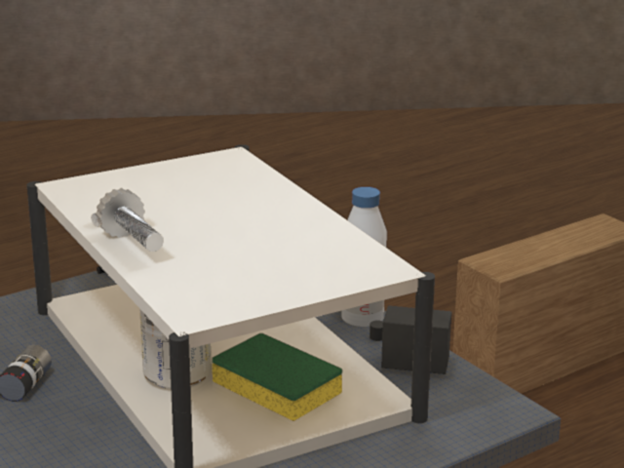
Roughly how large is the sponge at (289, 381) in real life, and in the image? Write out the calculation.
True span ≈ 12.2 cm
Opposite edges: (222, 352), (329, 399)
Apparent span = √((329 − 222)² + (399 − 352)²) = 117 px
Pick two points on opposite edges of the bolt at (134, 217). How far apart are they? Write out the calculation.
True span ≈ 4.0 cm
Opposite edges: (120, 237), (143, 205)
Apparent span = √((143 − 120)² + (237 − 205)²) = 39 px
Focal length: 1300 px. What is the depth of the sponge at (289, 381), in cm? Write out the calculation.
Depth = focal length × true span / apparent span = 1300 × 12.2 / 117 = 135.6 cm
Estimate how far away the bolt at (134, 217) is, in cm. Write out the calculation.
Depth = focal length × true span / apparent span = 1300 × 4.0 / 39 = 133.3 cm
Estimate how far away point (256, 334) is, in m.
1.361
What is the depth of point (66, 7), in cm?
439.8
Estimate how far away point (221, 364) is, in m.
1.308
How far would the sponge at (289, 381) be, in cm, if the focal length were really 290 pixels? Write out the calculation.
Depth = focal length × true span / apparent span = 290 × 12.2 / 117 = 30.2 cm
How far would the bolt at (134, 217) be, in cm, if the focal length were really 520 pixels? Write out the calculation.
Depth = focal length × true span / apparent span = 520 × 4.0 / 39 = 53.3 cm
